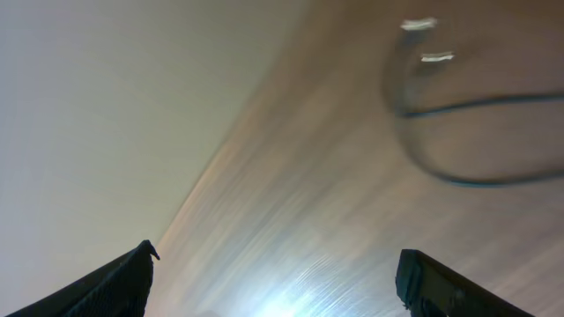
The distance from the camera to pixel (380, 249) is 0.38 metres.
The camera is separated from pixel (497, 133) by 0.32 metres.
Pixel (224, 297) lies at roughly 0.55 metres from the camera.
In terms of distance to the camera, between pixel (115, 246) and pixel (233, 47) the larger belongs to pixel (115, 246).
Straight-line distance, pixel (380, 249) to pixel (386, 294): 0.05 metres.
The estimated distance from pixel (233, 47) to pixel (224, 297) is 0.48 metres.
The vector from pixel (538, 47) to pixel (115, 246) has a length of 0.88 metres.
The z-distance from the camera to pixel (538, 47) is 0.31 metres.
